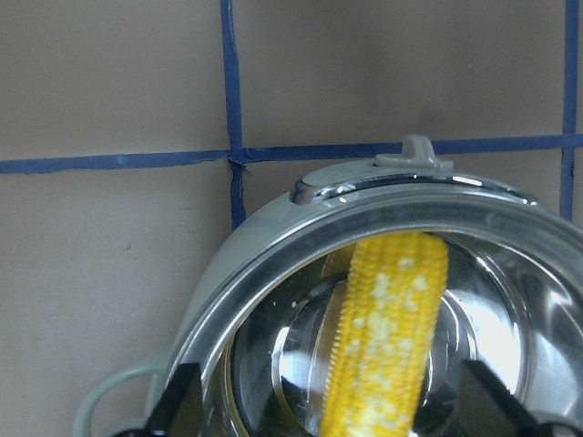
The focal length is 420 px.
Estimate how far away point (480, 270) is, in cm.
25.4
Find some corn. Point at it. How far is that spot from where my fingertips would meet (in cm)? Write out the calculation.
Where the fingertips would meet: pixel (326, 371), depth ≈ 16.0 cm
Corn: pixel (397, 275), depth ≈ 21.8 cm
Ahead = object depth − fingertip depth = 21.8 − 16.0 = 5.8 cm
Right of the fingertips ≈ 4.1 cm
Down from the fingertips ≈ -2.9 cm
Distance = √(ahead² + right² + down²) = √(5.8² + 4.1² + (-2.9)²) = 7.7 cm
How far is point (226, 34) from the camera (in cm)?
28.3
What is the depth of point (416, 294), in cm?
21.8
